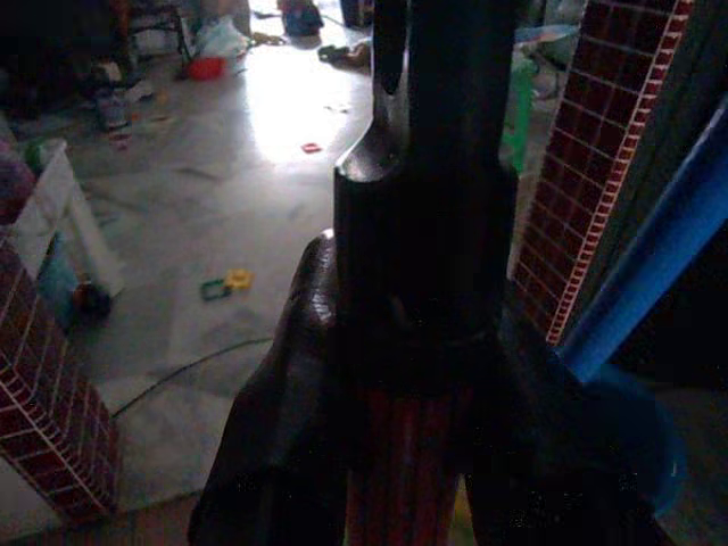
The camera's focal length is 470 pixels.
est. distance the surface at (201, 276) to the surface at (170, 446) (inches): 19.5
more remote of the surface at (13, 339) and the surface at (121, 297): surface at (121, 297)
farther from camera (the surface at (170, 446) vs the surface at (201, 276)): surface at (201, 276)
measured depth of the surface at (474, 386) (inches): 2.6
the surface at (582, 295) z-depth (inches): 35.4
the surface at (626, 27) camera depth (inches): 26.6
